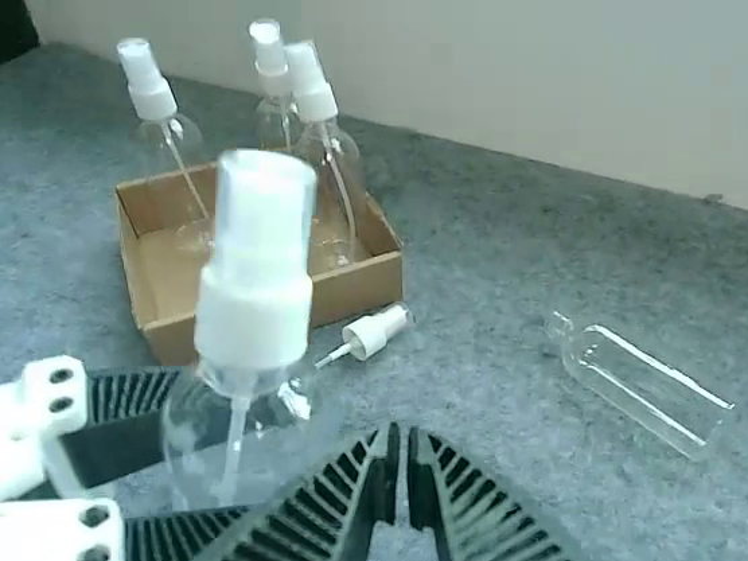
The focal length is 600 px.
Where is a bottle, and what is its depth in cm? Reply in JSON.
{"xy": [171, 140], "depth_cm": 37.3}
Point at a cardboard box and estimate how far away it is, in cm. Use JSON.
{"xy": [163, 272], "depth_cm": 41.5}
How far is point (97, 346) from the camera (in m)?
0.371
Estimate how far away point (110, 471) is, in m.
0.160
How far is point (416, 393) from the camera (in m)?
0.349
